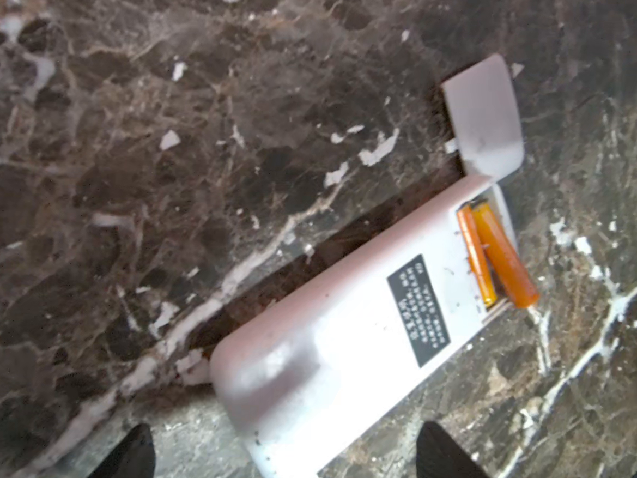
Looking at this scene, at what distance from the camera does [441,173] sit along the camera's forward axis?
0.164 metres

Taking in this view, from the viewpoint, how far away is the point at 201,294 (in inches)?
4.65

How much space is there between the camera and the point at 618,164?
0.743 feet

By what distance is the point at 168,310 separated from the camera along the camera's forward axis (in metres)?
0.113

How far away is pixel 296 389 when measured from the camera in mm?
117

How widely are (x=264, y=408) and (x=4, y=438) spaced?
0.240 ft

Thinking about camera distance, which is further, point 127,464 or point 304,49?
point 304,49

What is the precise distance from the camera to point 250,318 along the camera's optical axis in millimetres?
127

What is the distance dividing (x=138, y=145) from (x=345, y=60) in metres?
0.080

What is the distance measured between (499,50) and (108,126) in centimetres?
16.8

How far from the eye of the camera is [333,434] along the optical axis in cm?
12.7

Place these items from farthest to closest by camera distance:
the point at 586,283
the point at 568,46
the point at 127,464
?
the point at 586,283 → the point at 568,46 → the point at 127,464

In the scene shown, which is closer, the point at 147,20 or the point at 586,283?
the point at 147,20

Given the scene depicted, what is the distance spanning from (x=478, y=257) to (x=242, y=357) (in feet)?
0.329

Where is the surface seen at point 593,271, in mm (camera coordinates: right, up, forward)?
(153, -17, 224)

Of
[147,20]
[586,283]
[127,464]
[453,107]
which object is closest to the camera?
[127,464]

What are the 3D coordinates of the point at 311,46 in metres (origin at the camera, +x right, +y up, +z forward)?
(-0.003, 0.064, 0.130)

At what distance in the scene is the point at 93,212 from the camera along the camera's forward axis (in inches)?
3.97

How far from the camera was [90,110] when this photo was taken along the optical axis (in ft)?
0.322

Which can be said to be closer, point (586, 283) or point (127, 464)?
point (127, 464)

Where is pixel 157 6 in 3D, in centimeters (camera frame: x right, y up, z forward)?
(-4.8, 6.5, 10.4)

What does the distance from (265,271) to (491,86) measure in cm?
12.1

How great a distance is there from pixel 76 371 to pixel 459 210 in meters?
0.141
